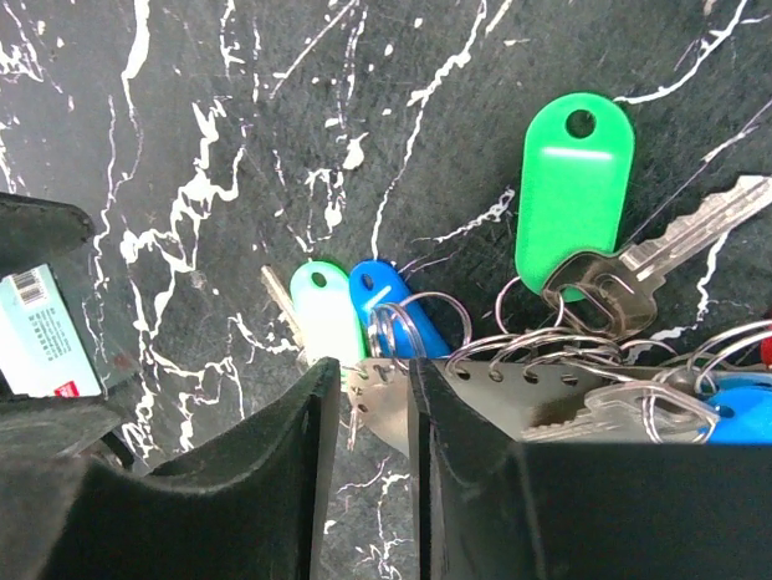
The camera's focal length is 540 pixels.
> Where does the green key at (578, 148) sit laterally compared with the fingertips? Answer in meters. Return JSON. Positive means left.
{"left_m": -0.05}
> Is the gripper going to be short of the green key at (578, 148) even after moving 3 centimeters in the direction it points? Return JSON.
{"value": false}
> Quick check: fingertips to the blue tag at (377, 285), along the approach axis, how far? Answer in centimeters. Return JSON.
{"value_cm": 3}
